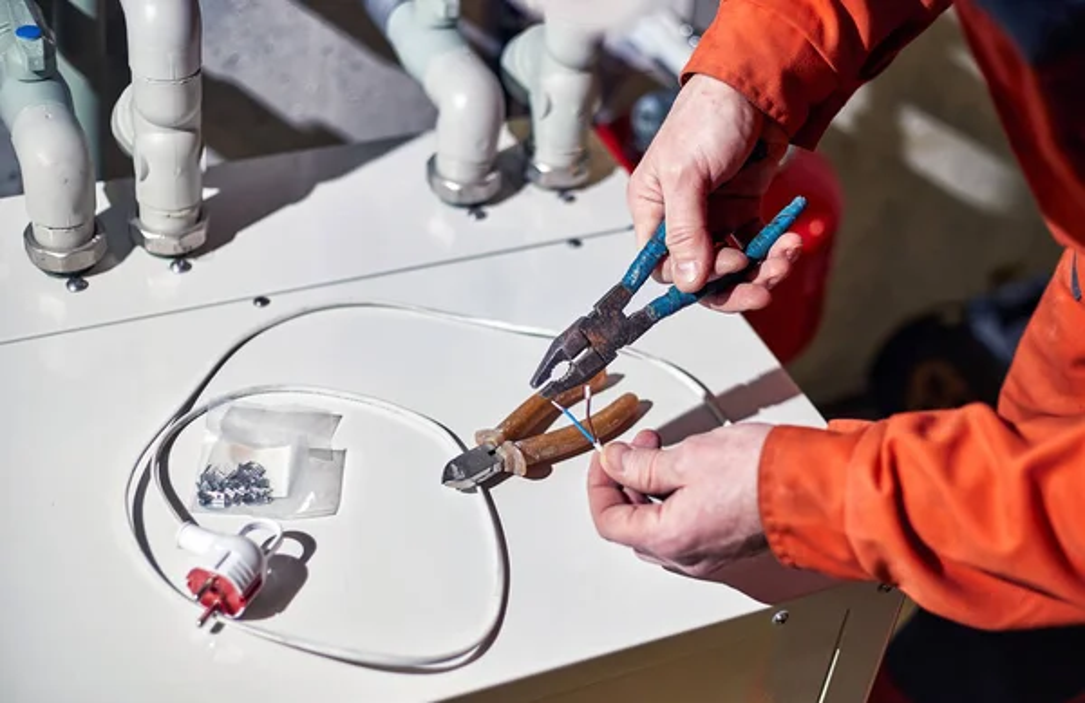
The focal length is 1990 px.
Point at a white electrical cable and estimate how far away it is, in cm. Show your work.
Position in the image: (190, 411)
Opposite edges: (125, 492), (722, 421)
Size in the image = √((722 - 125)² + (492 - 421)²) = 601 px
Real size ≈ 40.1 cm
Distance = focal length × real size / size in the image = 1990 × 40.1 / 601 = 132.8 cm
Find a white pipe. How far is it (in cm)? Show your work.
Position in the image: (557, 96)
Opposite edges: (550, 18), (565, 187)
Size in the image = √((565 - 550)² + (187 - 18)²) = 170 px
Real size ≈ 13.4 cm
Distance = focal length × real size / size in the image = 1990 × 13.4 / 170 = 156.9 cm
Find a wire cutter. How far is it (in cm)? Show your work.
Position in the image: (622, 328)
Opposite edges: (532, 378), (803, 201)
Size in the image = √((803 - 532)² + (378 - 201)²) = 324 px
Real size ≈ 22.2 cm
Distance = focal length × real size / size in the image = 1990 × 22.2 / 324 = 136.4 cm
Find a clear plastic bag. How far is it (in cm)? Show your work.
Position in the image: (270, 463)
Opposite edges: (198, 467), (344, 459)
Size in the image = √((344 - 198)² + (467 - 459)²) = 146 px
Real size ≈ 9.9 cm
Distance = focal length × real size / size in the image = 1990 × 9.9 / 146 = 134.9 cm
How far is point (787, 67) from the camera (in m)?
1.350
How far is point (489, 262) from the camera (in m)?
1.534
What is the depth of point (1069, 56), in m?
1.293
